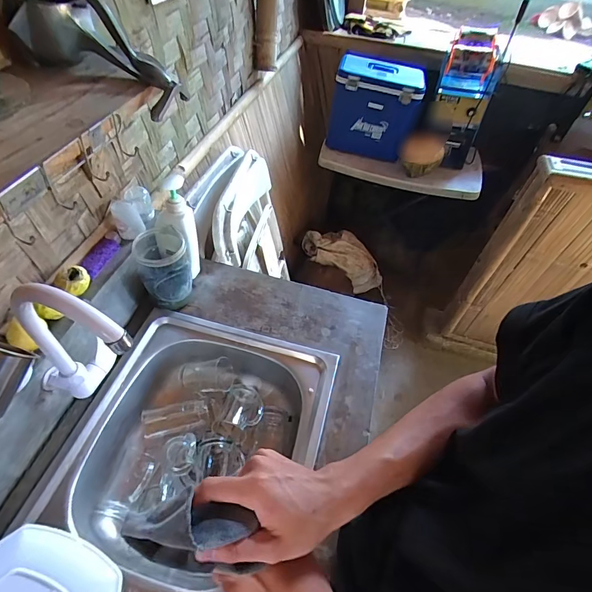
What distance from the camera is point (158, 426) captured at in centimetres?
75.5

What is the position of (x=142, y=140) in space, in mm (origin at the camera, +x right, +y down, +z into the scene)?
(-349, -353, 840)

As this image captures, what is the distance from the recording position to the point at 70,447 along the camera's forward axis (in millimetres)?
625

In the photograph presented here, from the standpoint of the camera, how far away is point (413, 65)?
1.619 meters

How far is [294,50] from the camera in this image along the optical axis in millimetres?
1684

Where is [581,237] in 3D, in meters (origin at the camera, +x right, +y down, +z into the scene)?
(0.951, -0.194, 1.251)

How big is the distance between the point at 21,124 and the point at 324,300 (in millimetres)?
606

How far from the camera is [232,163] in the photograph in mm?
1076

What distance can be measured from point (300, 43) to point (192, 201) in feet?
4.099

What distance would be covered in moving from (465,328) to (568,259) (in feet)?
1.667

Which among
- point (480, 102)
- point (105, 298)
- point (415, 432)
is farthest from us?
point (480, 102)

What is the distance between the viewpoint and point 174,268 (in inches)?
28.87

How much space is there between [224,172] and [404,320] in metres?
1.214

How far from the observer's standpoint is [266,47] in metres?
1.342

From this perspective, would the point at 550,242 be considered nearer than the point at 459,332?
Yes

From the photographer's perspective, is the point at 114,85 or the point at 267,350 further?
the point at 267,350

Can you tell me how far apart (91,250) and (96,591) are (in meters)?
0.536

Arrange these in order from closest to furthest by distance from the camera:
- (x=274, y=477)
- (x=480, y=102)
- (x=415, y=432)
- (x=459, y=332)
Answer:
(x=274, y=477) → (x=415, y=432) → (x=480, y=102) → (x=459, y=332)

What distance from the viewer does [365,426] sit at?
67.0cm

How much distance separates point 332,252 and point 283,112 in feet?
2.170

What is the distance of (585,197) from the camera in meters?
1.131

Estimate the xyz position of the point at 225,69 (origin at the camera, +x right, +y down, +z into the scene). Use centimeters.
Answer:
(-21.7, -69.5, 113.5)

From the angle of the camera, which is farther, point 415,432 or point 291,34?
point 291,34
